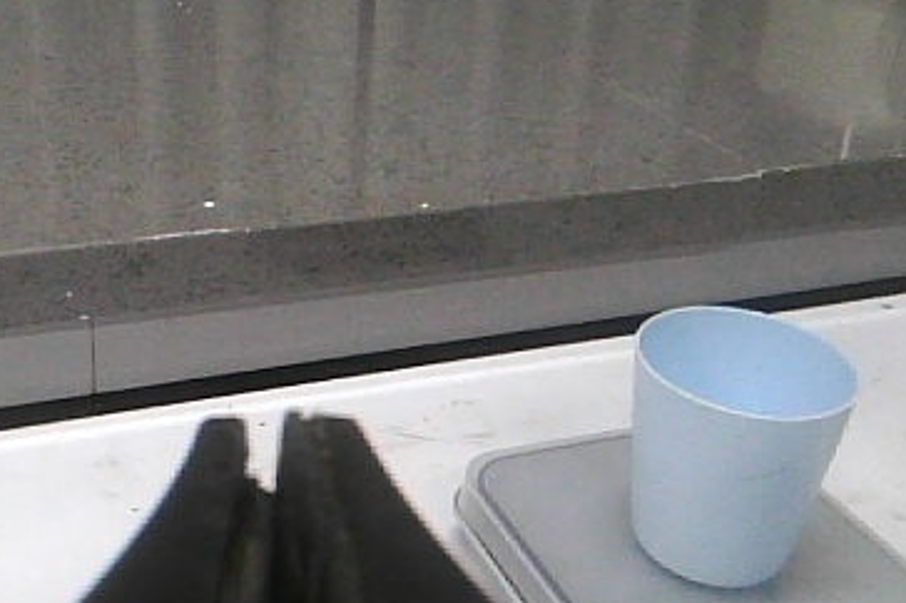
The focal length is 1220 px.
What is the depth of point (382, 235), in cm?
61.6
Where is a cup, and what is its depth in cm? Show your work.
Pixel: (718, 474)
Opposite edges: (677, 575), (763, 315)
Span in pixels = √((763 − 677)² + (575 − 315)²) = 274 px
True span ≈ 10.3 cm
Depth = focal length × true span ÷ span in pixels = 1220 × 10.3 ÷ 274 = 45.9 cm
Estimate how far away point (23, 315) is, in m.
0.576
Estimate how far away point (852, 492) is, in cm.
57.3
